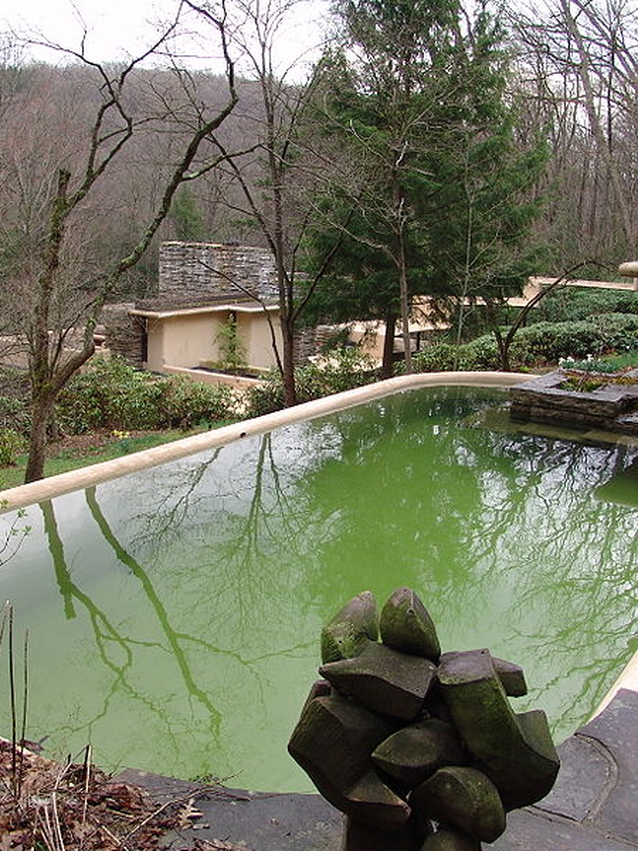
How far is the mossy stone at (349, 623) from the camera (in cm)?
217.8
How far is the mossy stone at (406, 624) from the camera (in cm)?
205.3
